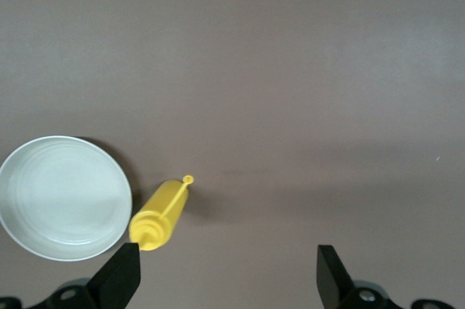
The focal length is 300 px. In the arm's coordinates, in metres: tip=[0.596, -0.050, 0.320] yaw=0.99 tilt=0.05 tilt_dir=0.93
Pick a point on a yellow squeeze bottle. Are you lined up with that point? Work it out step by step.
Yellow squeeze bottle: at (152, 225)
Going straight down, the gripper lands at: (231, 155)
Gap right in the image ≈ -0.090 m
Gap up in the image ≈ -0.054 m
Image right, in the arm's axes = (cos(yaw), sin(yaw)) = (cos(0.99), sin(0.99)) = (0.549, 0.836)
Image up, in the arm's axes = (-sin(yaw), cos(yaw)) = (-0.836, 0.549)
Move = gap right · image right + gap up · image up = -0.090 · (0.549, 0.836) + (-0.054) · (-0.836, 0.549) = (-0.004, -0.105) m
New position = tip + move = (0.596, -0.050) + (-0.004, -0.105) = (0.592, -0.155) m
Distance to move = √((-0.004)² + (-0.105)²) = 0.105 m
Lined up (within 0.02 m)? 0.105 ≥ 0.02, so no
